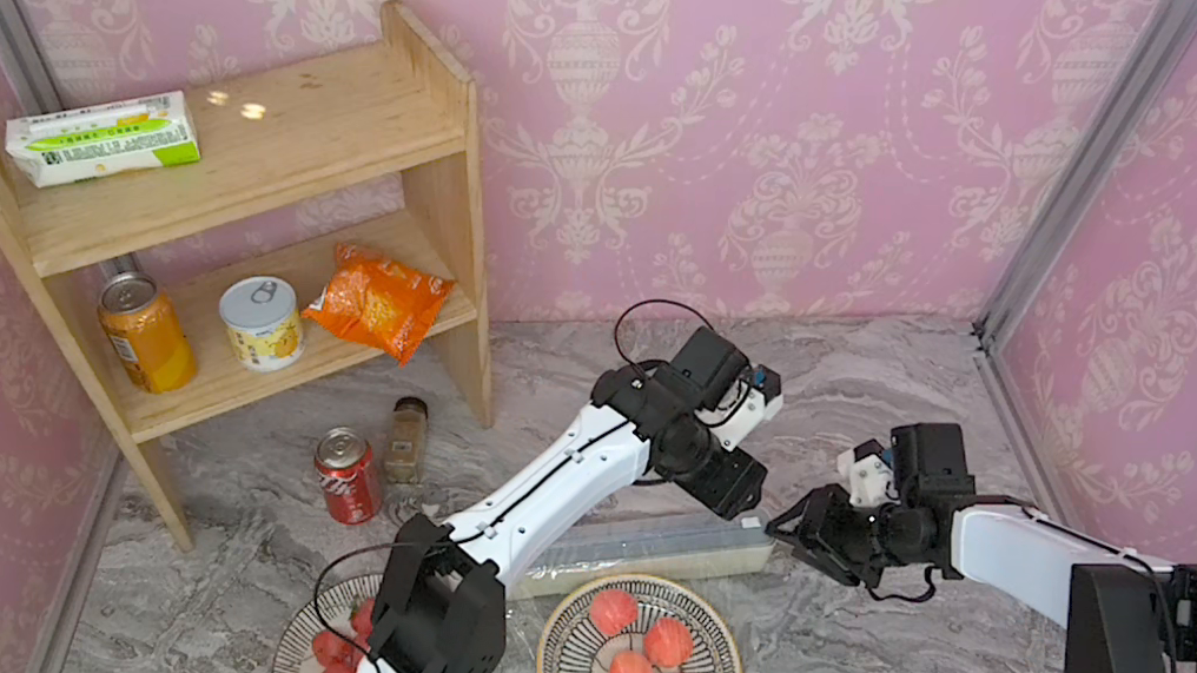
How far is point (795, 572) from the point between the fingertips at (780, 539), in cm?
5.4
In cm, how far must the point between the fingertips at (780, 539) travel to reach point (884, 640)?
14.9
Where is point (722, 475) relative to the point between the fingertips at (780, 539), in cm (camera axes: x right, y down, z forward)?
-8.6, -7.7, -10.2
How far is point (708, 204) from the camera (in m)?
1.104
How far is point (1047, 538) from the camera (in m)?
0.605
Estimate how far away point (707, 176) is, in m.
1.071
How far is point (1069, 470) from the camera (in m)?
1.109
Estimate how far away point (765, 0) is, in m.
0.903
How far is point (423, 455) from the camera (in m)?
1.083
